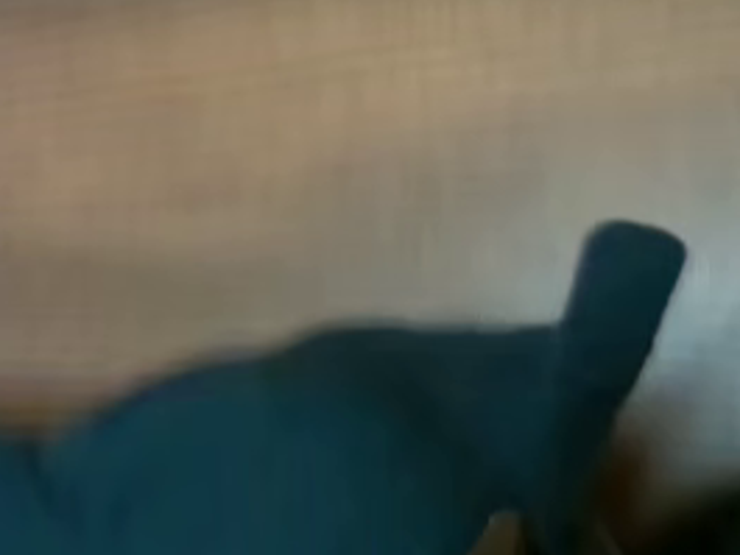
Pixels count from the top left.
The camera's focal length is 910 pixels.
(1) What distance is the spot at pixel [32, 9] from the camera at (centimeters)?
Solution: ~36.7 centimeters
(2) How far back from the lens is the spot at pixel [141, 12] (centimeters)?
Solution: ~34.8 centimeters
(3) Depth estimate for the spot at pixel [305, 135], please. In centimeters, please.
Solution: ~31.0 centimeters
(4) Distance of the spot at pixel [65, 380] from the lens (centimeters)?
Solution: ~32.4 centimeters
